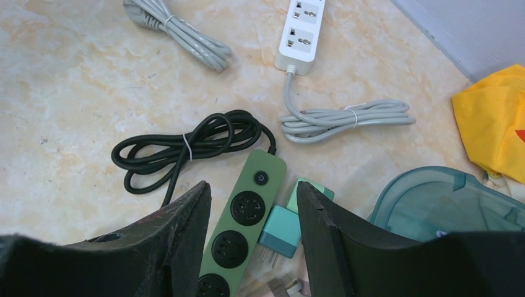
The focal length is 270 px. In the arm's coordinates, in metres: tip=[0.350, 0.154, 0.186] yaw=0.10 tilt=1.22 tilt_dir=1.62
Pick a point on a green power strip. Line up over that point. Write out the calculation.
Green power strip: at (230, 247)
Where the gripper would land: (239, 215)
Offset right in the image ≈ -0.007 m
Offset up in the image ≈ -0.031 m
Image right, in the arm's axes = (cos(yaw), sin(yaw)) = (cos(0.10), sin(0.10)) = (0.995, 0.100)
Image up, in the arm's axes = (-sin(yaw), cos(yaw)) = (-0.100, 0.995)
Move = offset right × image right + offset up × image up = -0.007 × (0.995, 0.100) + (-0.031) × (-0.100, 0.995) = (-0.004, -0.032) m
New position = tip + move = (0.350, 0.154) + (-0.004, -0.032) = (0.346, 0.122) m
Distance to move = √((-0.004)² + (-0.032)²) = 0.032 m
Already lined up (within 0.02 m)? 0.032 ≥ 0.02, so no
